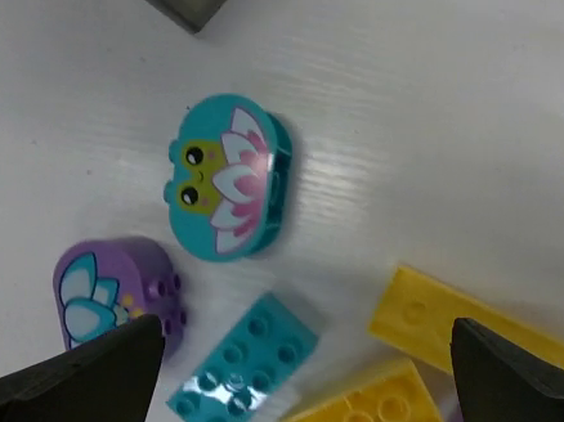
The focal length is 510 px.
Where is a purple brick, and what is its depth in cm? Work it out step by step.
Position in the image: (108, 281)
Edges: (56, 306), (179, 294)
Size in pixels = √((179 - 56)² + (306 - 294)²) = 124 px
Actual size ≈ 4.8 cm
Depth = focal length · actual size / size in pixels = 510 · 4.8 / 124 = 19.7 cm
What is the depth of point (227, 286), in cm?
22.5
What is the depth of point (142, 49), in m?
0.217
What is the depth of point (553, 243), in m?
0.205
